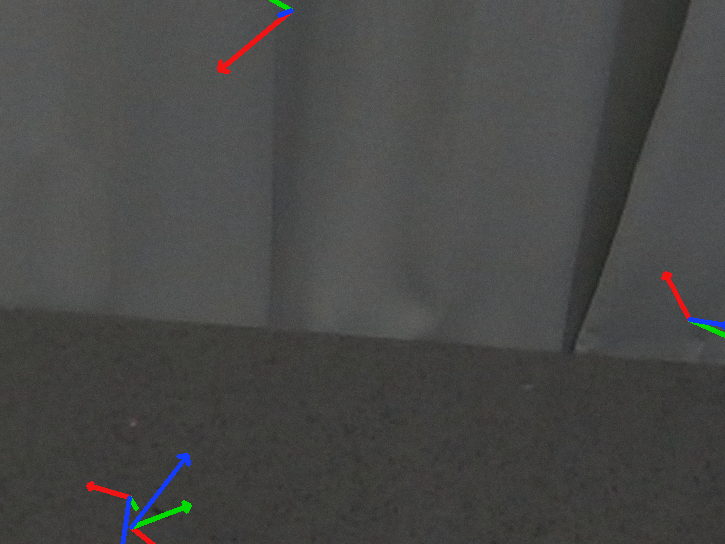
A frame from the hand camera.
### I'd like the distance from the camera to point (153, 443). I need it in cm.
54.5 cm

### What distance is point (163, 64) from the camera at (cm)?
57.6 cm

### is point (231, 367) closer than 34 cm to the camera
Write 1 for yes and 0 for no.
0

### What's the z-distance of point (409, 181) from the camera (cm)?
61.3 cm

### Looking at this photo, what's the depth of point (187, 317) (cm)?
65.3 cm

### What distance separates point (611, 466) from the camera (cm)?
57.0 cm

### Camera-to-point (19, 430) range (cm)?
54.3 cm

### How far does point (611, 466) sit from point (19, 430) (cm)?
32.0 cm

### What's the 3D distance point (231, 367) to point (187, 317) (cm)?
5.6 cm

